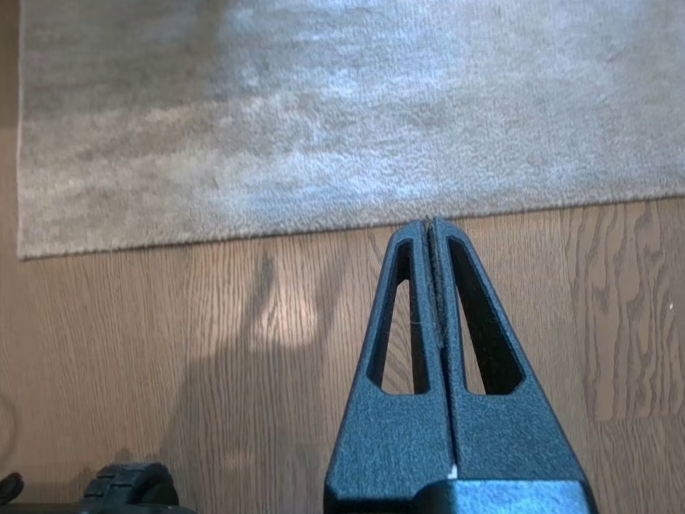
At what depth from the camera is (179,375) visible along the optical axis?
668mm

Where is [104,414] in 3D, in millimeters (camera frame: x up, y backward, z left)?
(-204, -675, 305)

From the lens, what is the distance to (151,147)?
70.5cm

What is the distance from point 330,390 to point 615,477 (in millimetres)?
358

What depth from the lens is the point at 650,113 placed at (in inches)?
24.23

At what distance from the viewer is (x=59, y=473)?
0.673 m

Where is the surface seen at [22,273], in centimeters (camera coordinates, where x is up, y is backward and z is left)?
(-2.2, -71.8, 43.1)

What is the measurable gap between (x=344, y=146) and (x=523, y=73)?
0.844 feet

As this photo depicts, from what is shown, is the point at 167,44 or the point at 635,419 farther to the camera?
the point at 167,44

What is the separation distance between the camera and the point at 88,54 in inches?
29.01

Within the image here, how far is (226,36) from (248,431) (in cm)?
53.3

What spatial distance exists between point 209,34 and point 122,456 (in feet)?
1.881

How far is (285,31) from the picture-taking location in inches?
27.59

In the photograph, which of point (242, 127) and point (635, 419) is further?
point (242, 127)

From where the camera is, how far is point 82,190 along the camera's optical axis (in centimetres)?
71.1

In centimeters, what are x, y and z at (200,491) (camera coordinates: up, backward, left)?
(-29.4, -64.3, 17.6)

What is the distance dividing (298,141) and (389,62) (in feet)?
0.537

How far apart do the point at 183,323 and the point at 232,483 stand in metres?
0.210

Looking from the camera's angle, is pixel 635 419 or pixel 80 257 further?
pixel 80 257

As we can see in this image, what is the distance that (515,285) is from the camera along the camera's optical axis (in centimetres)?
61.5

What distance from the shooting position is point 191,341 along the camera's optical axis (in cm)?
67.2
